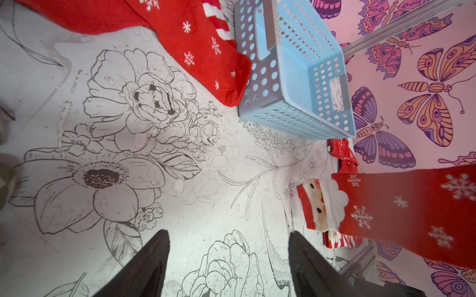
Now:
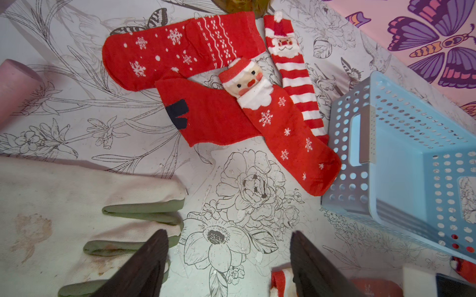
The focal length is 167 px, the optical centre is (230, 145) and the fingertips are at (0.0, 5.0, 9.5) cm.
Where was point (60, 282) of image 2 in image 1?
out of view
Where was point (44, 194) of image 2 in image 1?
out of view
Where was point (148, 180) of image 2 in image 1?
out of view
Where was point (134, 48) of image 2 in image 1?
out of view
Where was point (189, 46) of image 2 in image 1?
out of view
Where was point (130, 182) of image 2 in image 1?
out of view
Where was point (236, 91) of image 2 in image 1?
out of view
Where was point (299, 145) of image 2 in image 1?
[204, 44]
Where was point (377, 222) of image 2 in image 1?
[290, 104]
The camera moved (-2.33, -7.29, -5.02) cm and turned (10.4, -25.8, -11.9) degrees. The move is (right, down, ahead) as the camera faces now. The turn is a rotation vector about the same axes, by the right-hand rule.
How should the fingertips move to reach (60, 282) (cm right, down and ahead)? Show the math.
Match in image 1: out of view, so can't triangulate
Estimated depth ≈ 15.5 cm
Right of the camera ≈ -15.8 cm
Down from the camera ≈ 12.0 cm
Offset = (right, down, depth) - fingertips = (-15.8, 12.0, 15.5) - (0.0, 5.0, 9.5) = (-15.8, 7.0, 6.0) cm
Is that point where the fingertips would close? no
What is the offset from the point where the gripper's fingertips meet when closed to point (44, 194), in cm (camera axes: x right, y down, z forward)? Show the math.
Match in image 1: out of view, so can't triangulate
Estimated depth ≈ 16.3 cm
Right of the camera ≈ -18.2 cm
Down from the camera ≈ 4.5 cm
Offset = (right, down, depth) - fingertips = (-18.2, 4.5, 16.3) - (0.0, 5.0, 9.5) = (-18.2, -0.5, 6.8) cm
Is that point where the fingertips would close? no
